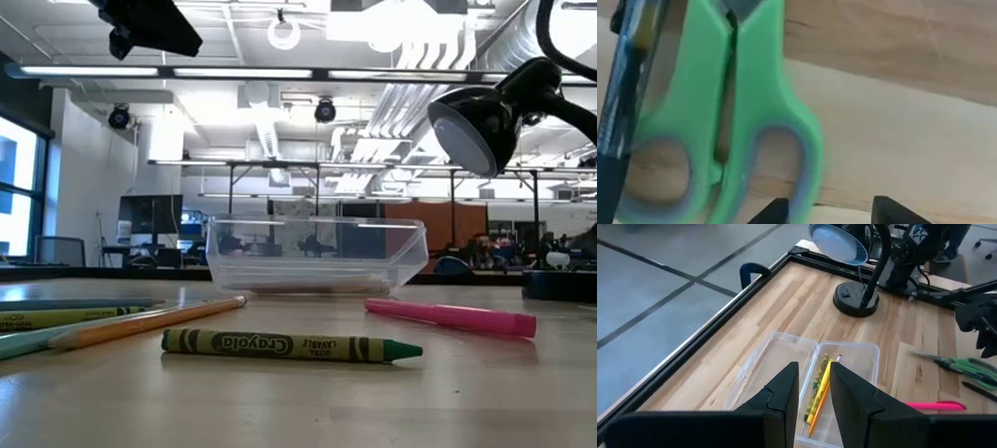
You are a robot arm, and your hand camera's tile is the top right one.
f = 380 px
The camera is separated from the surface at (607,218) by 12 cm.
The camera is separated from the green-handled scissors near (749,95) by 11 cm.
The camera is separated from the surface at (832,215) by 14 cm.
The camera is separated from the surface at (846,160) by 13 cm.
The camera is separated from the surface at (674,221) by 13 cm.
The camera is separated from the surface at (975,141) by 13 cm.
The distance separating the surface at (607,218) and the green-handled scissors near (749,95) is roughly 6 cm.
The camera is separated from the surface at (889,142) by 13 cm.
